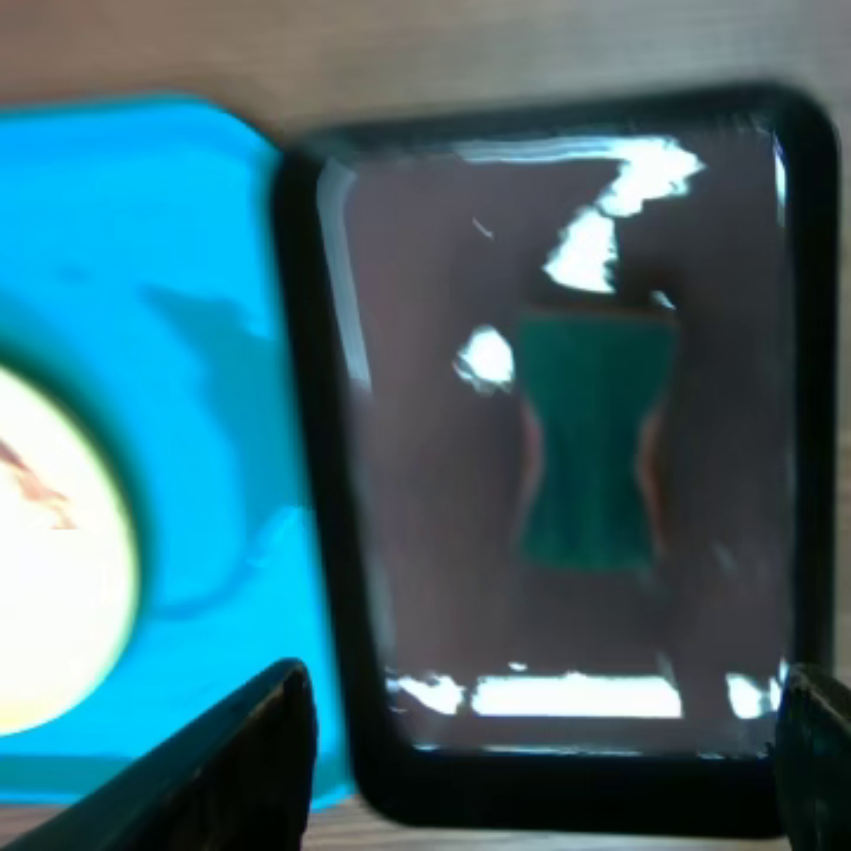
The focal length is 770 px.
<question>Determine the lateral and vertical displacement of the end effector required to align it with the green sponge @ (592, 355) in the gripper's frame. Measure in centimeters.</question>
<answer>2 cm right / 3 cm down</answer>
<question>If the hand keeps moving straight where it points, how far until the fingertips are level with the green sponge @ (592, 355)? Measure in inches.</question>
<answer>8 in</answer>
